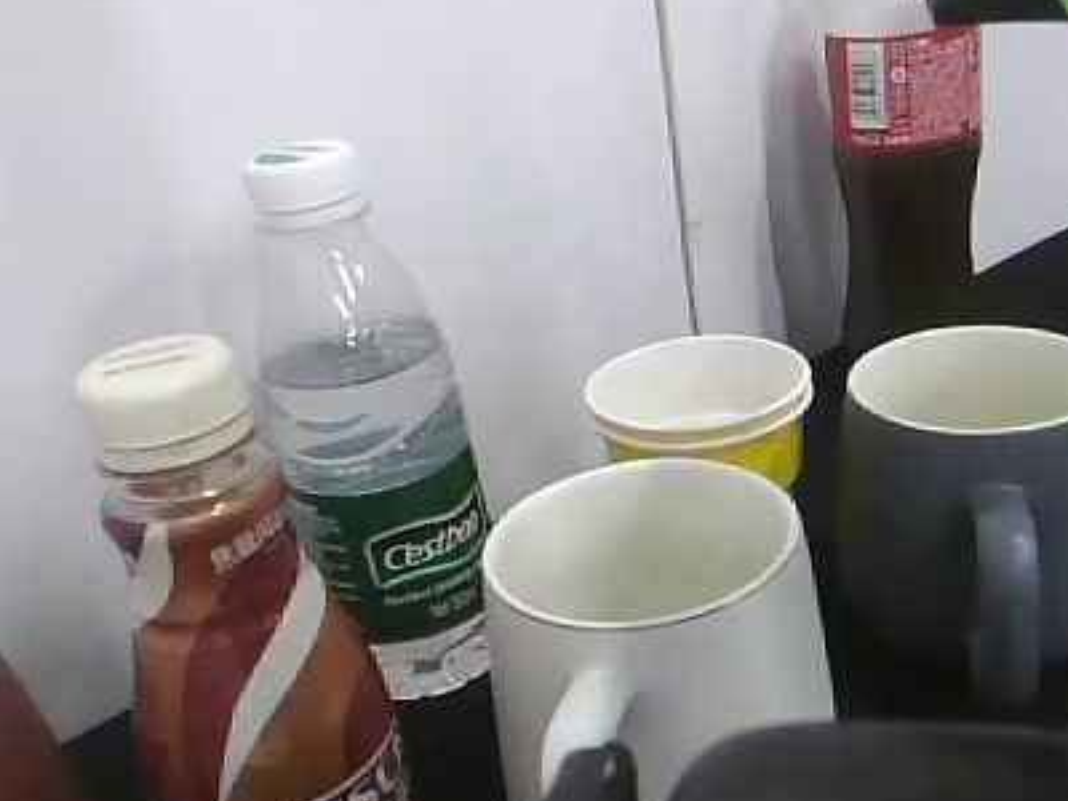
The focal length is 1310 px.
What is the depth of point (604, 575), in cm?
34.7
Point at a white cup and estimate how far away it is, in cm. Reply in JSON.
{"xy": [647, 583], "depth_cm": 35.0}
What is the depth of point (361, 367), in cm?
36.5
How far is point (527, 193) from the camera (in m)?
0.477
